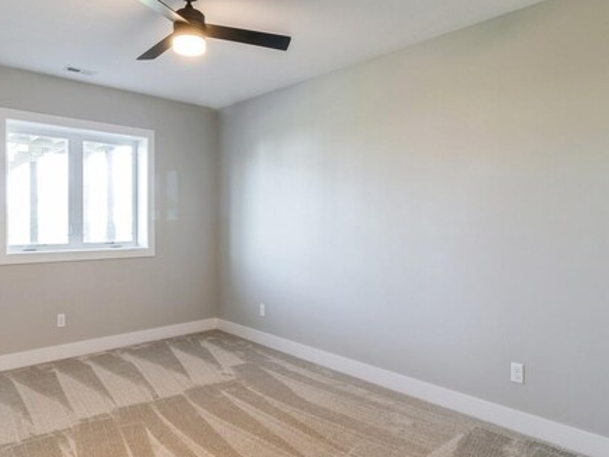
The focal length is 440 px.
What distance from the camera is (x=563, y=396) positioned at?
270 centimetres

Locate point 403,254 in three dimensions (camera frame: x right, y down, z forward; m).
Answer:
(0.72, 0.20, 3.38)

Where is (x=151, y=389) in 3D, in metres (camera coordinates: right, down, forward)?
(-1.16, 1.21, 3.17)

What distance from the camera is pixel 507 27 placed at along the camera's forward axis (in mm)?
2882

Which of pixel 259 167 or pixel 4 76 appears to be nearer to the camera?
pixel 4 76

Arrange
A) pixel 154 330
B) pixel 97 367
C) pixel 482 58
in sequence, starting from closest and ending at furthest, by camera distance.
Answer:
pixel 482 58 < pixel 97 367 < pixel 154 330

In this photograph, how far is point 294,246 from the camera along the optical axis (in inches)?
163

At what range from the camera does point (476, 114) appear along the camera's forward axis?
303 cm

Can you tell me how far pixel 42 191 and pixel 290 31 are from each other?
104 inches

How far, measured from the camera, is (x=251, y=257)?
4.58 m

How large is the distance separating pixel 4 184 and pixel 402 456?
3581mm

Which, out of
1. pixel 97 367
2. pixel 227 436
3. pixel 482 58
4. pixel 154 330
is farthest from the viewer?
pixel 154 330

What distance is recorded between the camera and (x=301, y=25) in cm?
290

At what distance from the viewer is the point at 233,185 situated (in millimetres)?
4778

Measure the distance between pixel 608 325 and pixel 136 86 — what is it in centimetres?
403

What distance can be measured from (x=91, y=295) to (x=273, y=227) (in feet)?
6.16

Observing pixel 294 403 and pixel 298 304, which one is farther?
pixel 298 304

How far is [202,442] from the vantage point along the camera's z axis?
2455mm

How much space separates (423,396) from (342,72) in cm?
262

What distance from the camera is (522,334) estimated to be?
9.32 feet

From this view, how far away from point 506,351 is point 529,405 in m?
0.33

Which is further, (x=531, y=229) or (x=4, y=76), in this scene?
(x=4, y=76)

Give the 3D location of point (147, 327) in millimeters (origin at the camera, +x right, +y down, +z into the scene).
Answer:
(-1637, 1026, 4359)
